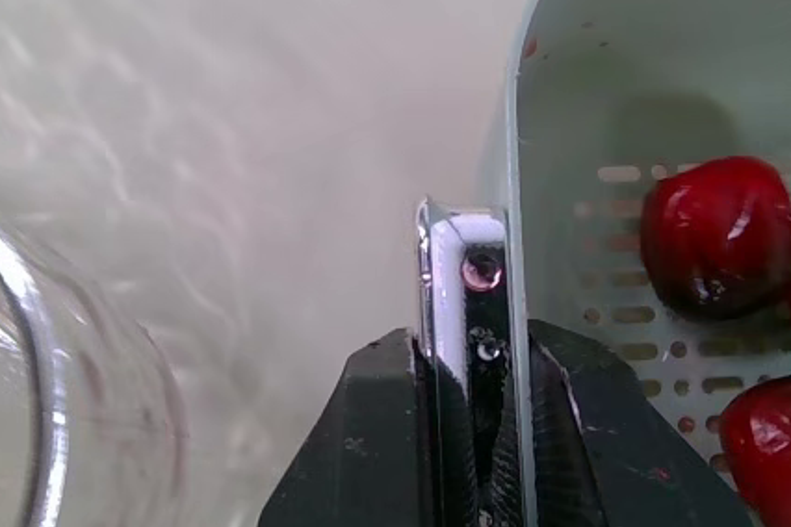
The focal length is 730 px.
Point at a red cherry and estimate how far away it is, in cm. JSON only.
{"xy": [719, 223], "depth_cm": 12.3}
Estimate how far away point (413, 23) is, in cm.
17.2
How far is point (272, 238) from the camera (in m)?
0.159
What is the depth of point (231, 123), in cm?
16.6
